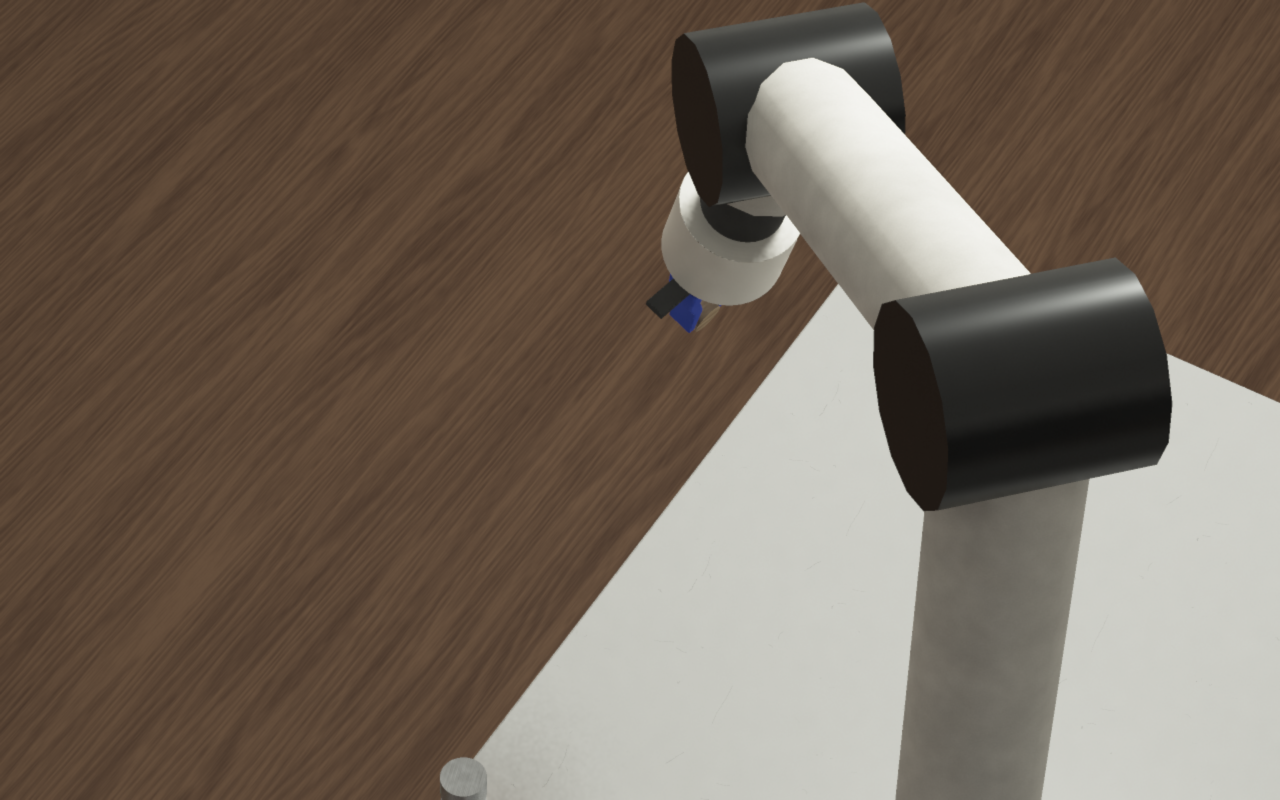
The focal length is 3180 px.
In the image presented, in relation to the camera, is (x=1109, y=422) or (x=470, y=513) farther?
(x=470, y=513)

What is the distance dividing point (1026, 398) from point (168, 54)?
99.65 inches

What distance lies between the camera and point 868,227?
169.8cm

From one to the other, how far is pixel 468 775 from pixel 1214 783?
2.187ft

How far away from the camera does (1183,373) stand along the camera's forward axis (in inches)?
105.68

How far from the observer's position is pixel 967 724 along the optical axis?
1697mm

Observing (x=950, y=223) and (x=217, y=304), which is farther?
(x=217, y=304)

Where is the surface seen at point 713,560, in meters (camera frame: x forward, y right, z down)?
(2.534, 0.059, 0.128)

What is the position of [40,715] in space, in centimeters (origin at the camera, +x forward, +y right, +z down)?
(324.7, -61.2, 32.2)

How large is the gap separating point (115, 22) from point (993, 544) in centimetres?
253.4

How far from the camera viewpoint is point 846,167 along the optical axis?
1759 mm

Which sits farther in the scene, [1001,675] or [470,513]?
[470,513]

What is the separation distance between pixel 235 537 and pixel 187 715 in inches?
9.28

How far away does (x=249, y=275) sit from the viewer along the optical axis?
3661 mm

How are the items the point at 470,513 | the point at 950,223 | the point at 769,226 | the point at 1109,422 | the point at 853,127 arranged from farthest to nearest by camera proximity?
the point at 470,513 > the point at 769,226 > the point at 853,127 > the point at 950,223 > the point at 1109,422

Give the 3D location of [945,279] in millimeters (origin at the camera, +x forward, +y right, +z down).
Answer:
(1611, 155, -61)

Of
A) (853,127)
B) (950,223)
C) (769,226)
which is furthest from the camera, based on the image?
(769,226)

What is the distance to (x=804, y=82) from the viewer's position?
1.870 metres

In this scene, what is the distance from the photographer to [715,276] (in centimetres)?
207.5

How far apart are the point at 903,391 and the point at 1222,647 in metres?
0.999

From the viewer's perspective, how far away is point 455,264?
3685 mm

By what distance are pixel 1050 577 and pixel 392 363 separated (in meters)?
2.019

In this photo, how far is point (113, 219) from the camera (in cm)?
371.2
